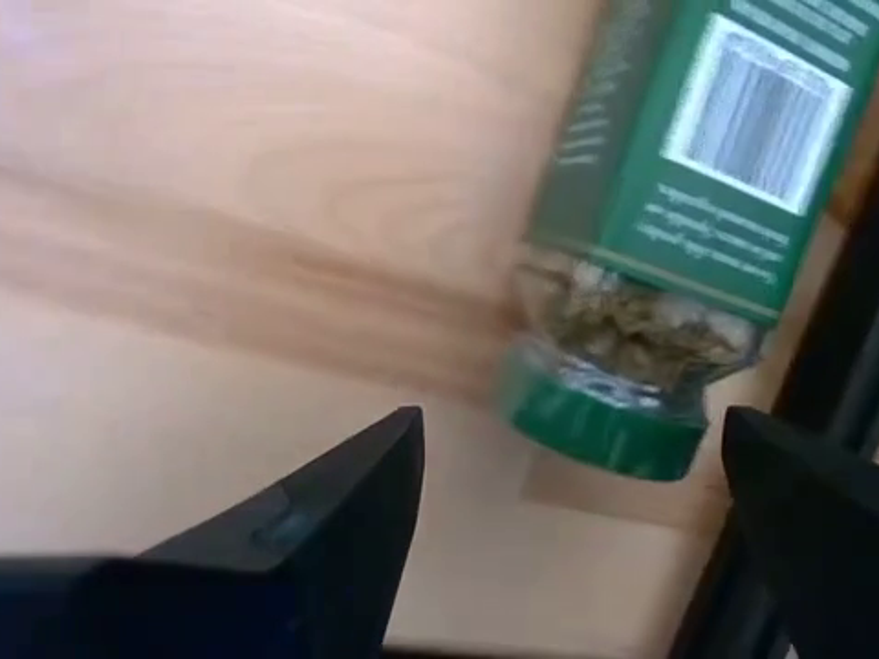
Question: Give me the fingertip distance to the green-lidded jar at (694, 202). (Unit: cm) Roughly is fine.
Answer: 4 cm

